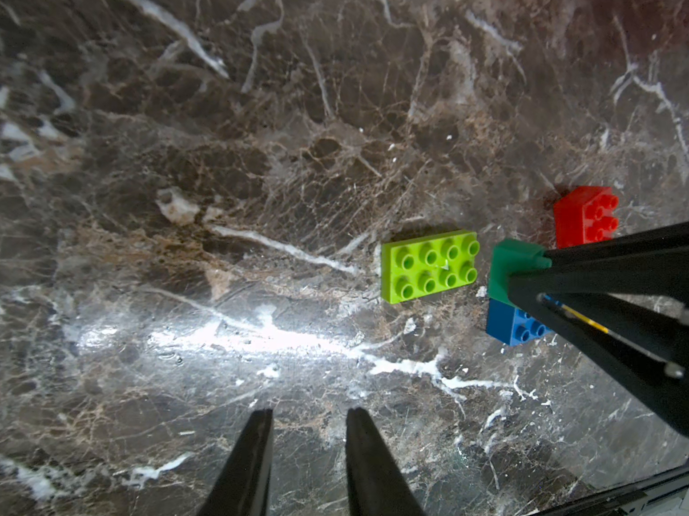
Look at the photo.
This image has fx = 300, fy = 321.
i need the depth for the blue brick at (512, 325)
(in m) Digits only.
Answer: 0.203
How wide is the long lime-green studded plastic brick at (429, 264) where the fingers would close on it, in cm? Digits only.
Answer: 3.1
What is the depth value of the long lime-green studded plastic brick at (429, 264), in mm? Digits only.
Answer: 169
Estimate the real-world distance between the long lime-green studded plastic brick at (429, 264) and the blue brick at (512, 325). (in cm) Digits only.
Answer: 8.8
